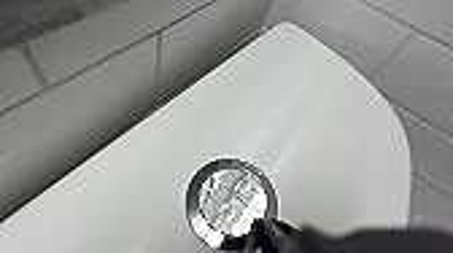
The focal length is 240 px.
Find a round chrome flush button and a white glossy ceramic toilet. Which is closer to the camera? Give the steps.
Round chrome flush button: pixel (230, 197), depth ≈ 16.3 cm
White glossy ceramic toilet: pixel (284, 111), depth ≈ 22.4 cm
Compare the depths: 16.3 < 22.4
Closer to the camera: round chrome flush button
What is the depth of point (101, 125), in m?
0.180
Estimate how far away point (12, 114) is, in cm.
11.7
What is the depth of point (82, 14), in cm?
11.5
